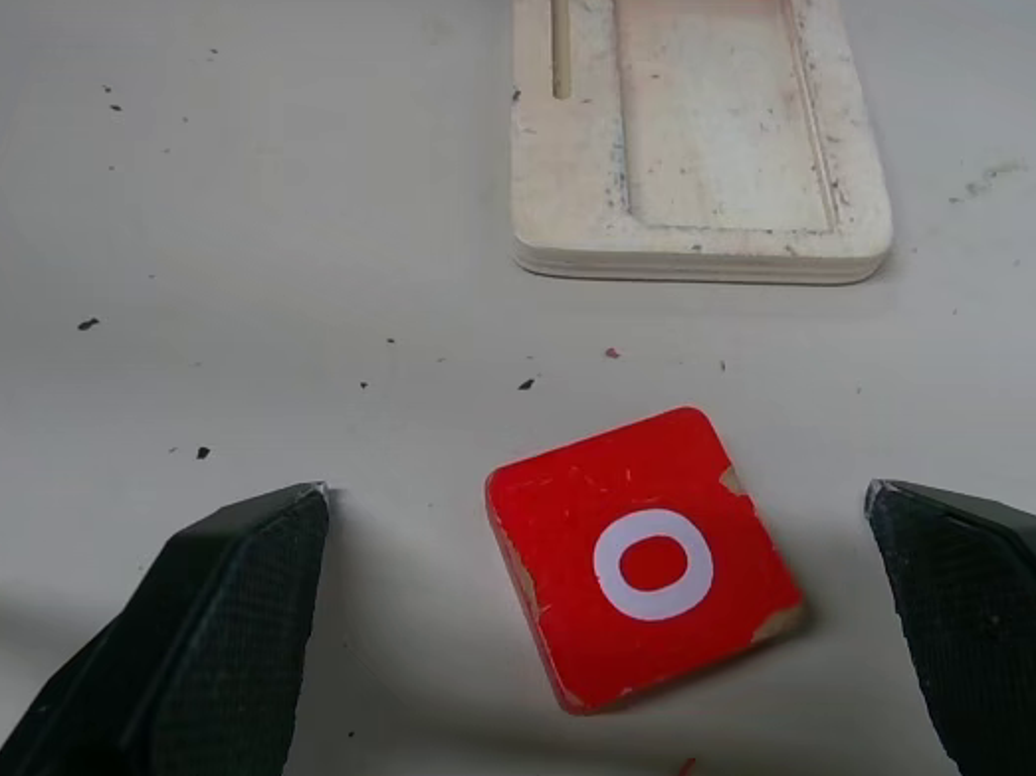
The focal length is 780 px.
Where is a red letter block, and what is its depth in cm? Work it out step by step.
Pixel: (648, 575)
Edge pixels: (596, 439), (689, 672)
Size in pixels = √((689 - 596)² + (672 - 439)²) = 251 px
True size ≈ 3.0 cm
Depth = focal length · true size / size in pixels = 780 · 3.0 / 251 = 9.3 cm
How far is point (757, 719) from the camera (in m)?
0.091
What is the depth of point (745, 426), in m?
0.109
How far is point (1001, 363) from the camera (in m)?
0.114
